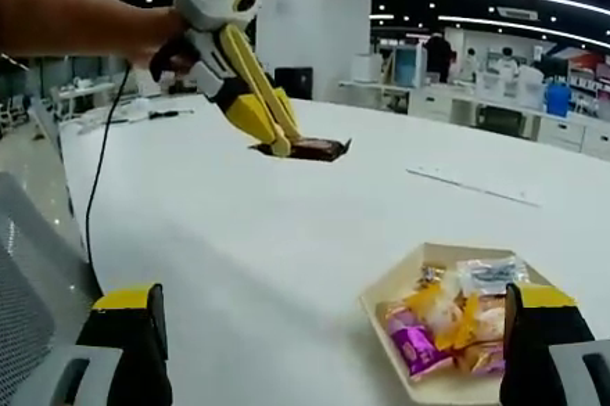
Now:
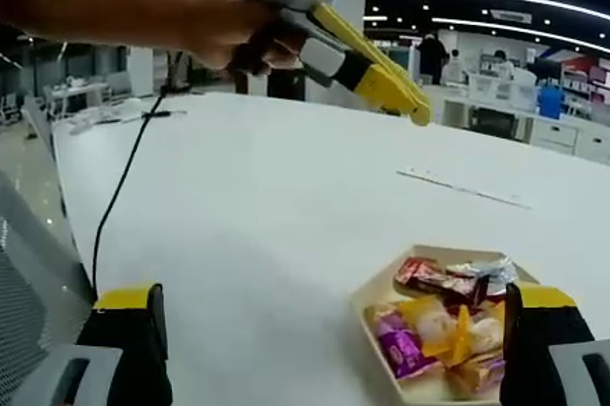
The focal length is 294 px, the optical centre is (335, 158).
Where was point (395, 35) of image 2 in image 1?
[402, 33]
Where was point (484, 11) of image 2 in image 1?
[490, 9]
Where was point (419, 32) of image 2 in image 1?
[426, 30]
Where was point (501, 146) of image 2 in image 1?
[508, 144]
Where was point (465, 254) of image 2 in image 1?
[474, 251]
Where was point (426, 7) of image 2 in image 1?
[432, 5]
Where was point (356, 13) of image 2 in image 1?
[364, 11]
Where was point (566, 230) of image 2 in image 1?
[574, 228]
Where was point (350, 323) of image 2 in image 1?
[360, 320]
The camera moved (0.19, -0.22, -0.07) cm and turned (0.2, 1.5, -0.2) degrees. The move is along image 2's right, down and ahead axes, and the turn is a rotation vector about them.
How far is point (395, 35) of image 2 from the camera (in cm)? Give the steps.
Match in image 1: (402, 33)
Lens distortion: too large to triangulate
Depth ≈ 557.0 cm
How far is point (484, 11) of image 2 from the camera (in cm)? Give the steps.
Match in image 1: (490, 9)
Lens distortion: too large to triangulate
Depth ≈ 505.7 cm
